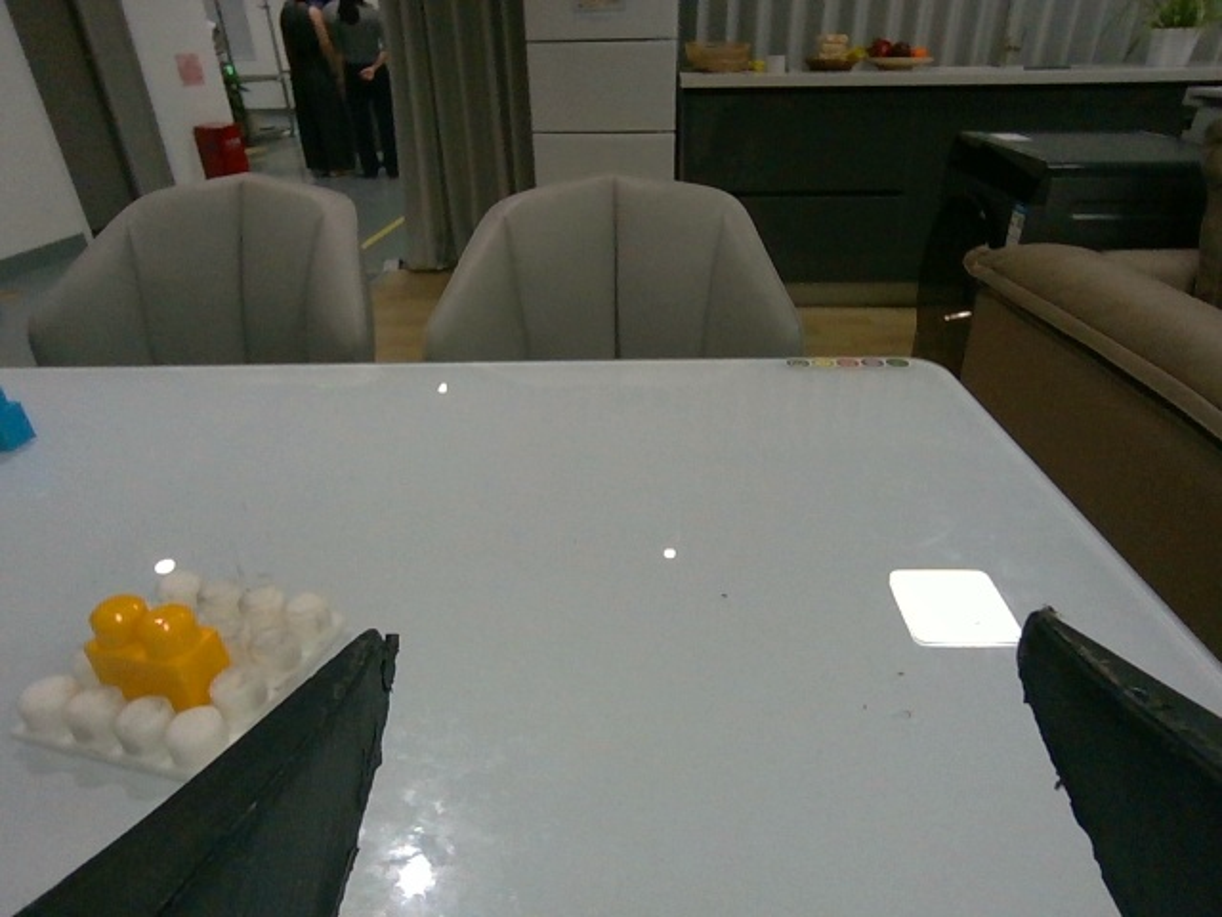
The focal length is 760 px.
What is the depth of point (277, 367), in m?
0.901
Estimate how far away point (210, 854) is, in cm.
6.4
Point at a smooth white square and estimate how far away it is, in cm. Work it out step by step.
Position in the image: (953, 604)
Edge pixels: (898, 608), (1009, 608)
Span in the image = 1009 - 898 = 111 px
True span: about 7.5 cm
Distance from the camera = focal length * true span / span in the image = 760 * 7.5 / 111 = 51.4 cm
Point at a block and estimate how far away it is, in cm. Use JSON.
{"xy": [155, 652], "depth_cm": 40.0}
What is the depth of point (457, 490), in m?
0.651
